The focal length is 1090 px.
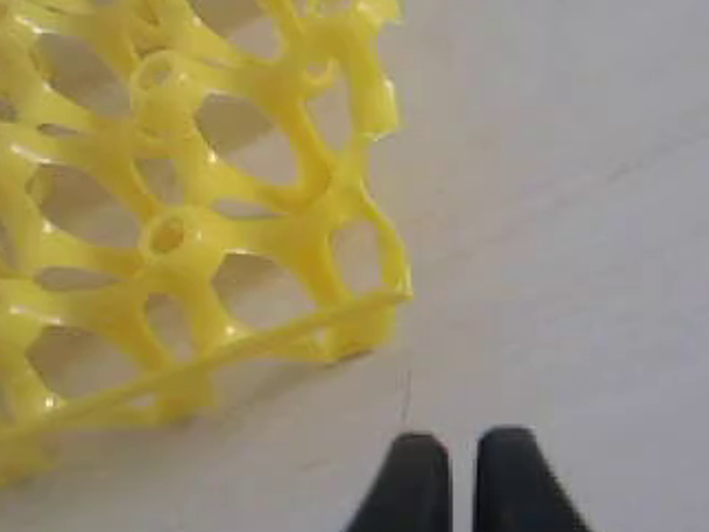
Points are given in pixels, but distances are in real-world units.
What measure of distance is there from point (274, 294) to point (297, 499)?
57mm

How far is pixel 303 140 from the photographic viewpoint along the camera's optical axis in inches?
11.33

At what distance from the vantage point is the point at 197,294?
0.267m

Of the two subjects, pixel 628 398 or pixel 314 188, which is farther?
pixel 314 188

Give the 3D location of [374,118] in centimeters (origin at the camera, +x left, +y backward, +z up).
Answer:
(-0.5, -27.5, 3.8)

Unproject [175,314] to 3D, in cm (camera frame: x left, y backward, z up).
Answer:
(4.7, -29.8, -1.3)

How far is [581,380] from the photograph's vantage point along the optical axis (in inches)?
9.42

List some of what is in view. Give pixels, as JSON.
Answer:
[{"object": "yellow tray", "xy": [93, 155]}]

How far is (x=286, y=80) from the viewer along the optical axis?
0.907 feet

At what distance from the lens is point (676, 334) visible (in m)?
0.234

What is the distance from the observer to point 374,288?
274 mm

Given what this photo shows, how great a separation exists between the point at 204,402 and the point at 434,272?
67 millimetres

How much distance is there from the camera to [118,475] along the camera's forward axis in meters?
0.282

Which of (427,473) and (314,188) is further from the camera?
(314,188)

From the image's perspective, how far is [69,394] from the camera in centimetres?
30.3

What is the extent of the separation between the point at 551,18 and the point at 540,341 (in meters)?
0.097

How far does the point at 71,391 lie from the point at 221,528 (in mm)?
67
